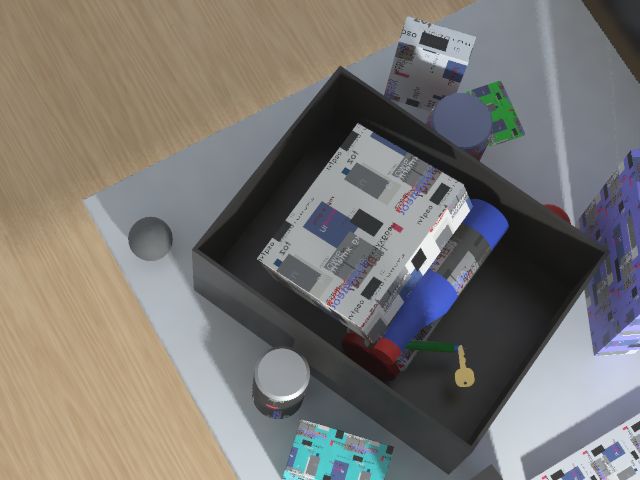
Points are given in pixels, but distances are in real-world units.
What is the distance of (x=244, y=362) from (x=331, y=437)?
6.75 inches

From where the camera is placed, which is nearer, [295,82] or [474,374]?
[474,374]

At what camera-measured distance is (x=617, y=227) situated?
1676mm

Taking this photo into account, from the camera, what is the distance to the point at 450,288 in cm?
166.7

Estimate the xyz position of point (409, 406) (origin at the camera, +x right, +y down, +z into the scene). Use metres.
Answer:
(0.102, 0.190, 1.594)

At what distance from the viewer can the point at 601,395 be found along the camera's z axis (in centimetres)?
179.0

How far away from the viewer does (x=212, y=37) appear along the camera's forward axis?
9.421 ft

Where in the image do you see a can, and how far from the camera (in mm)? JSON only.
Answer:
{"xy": [280, 382], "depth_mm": 1641}

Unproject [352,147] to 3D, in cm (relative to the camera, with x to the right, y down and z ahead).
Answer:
(3.9, -11.2, 168.2)

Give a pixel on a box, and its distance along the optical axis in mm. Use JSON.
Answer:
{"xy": [366, 232], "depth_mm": 1635}

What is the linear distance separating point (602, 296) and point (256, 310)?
1.438ft

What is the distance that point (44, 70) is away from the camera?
2.82 metres

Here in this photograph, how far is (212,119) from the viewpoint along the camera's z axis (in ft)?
9.23

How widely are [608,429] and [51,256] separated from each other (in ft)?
4.26

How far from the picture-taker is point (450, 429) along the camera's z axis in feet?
5.77

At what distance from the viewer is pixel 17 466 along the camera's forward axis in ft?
8.44

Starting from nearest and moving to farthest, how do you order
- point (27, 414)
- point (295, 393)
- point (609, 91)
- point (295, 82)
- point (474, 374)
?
point (295, 393) → point (474, 374) → point (609, 91) → point (27, 414) → point (295, 82)

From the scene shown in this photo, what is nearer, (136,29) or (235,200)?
(235,200)

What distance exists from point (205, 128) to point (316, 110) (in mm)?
1091
